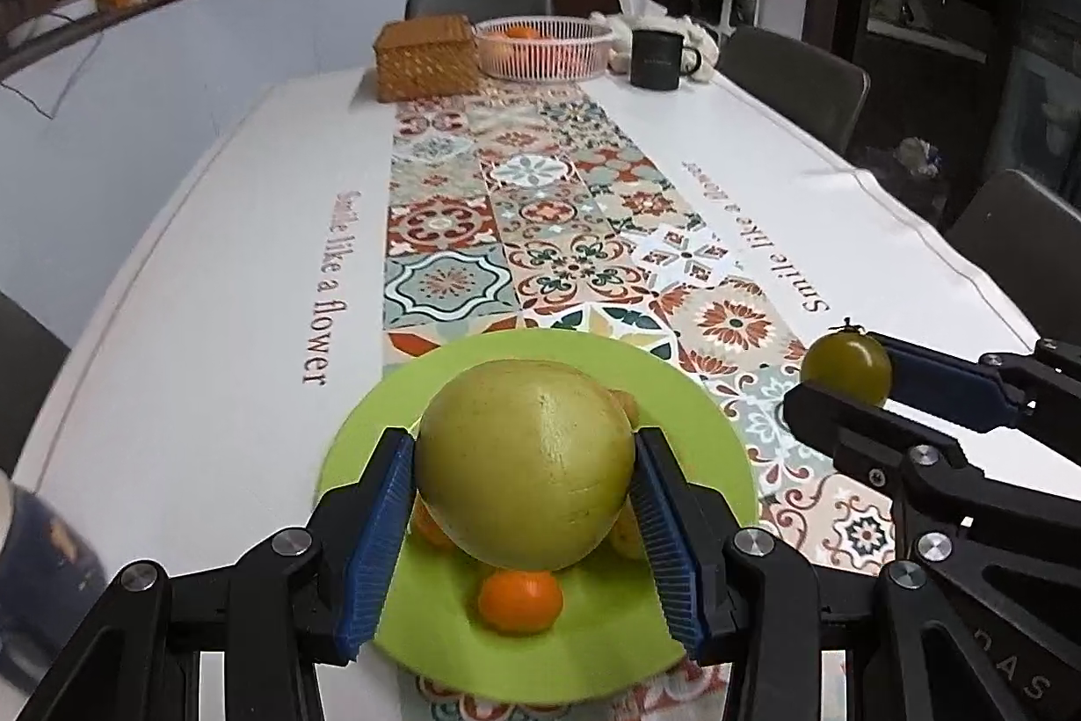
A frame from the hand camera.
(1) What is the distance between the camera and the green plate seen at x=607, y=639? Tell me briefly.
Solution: About 19 cm from the camera.
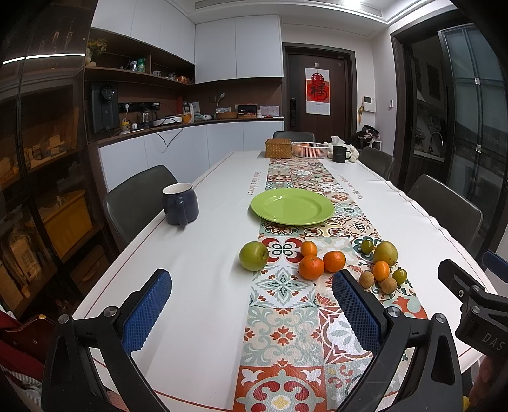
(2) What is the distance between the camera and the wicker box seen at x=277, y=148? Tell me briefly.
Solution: About 110 cm from the camera.
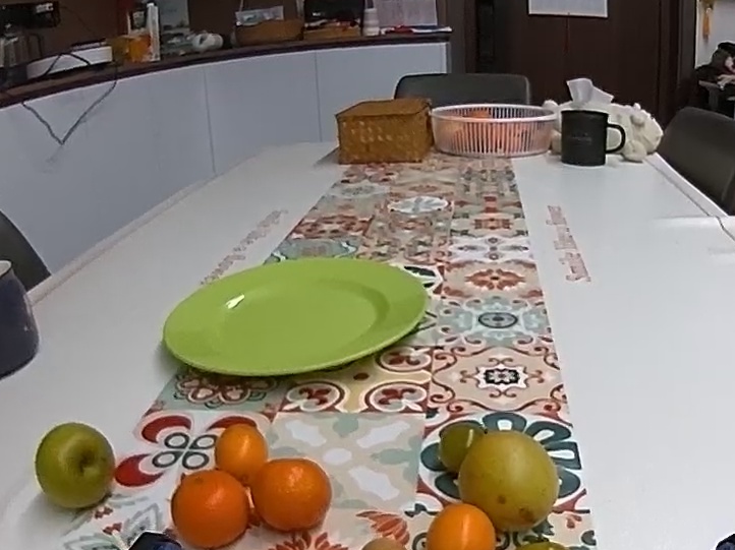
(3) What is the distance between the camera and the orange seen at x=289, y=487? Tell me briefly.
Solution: About 29 cm from the camera.
